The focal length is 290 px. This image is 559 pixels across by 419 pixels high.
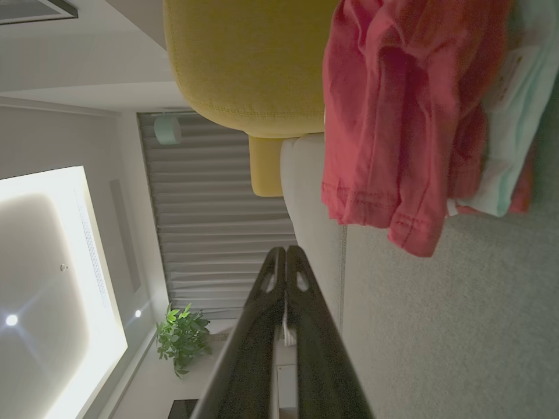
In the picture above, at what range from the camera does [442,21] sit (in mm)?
106

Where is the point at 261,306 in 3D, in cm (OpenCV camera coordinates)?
(-0.5, 2.6, 7.5)

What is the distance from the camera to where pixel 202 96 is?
1.733 ft

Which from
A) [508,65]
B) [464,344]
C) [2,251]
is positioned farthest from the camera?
[2,251]

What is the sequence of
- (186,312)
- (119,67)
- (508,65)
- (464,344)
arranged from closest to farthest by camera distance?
(508,65)
(464,344)
(119,67)
(186,312)

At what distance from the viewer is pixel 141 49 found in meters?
1.708

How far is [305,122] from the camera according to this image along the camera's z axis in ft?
1.856

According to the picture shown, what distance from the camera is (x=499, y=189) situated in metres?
0.123

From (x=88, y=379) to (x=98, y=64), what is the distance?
272.5 cm

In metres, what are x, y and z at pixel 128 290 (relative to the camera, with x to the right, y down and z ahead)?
(-1.917, 1.024, 3.574)

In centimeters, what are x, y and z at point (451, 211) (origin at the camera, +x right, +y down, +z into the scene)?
(10.1, 0.1, 16.7)

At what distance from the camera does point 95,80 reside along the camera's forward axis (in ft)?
5.740

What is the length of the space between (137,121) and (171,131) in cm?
67.7

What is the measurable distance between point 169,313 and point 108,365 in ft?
2.940

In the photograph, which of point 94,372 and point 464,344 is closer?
point 464,344

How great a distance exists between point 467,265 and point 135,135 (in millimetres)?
4087

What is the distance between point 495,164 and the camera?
0.126 meters

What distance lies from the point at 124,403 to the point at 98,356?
0.591 metres

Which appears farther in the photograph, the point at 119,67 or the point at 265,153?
the point at 265,153

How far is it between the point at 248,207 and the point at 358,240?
3685 millimetres

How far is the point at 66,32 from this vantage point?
165.0cm

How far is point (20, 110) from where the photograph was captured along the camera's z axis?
88.66 inches

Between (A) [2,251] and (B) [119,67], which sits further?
(A) [2,251]
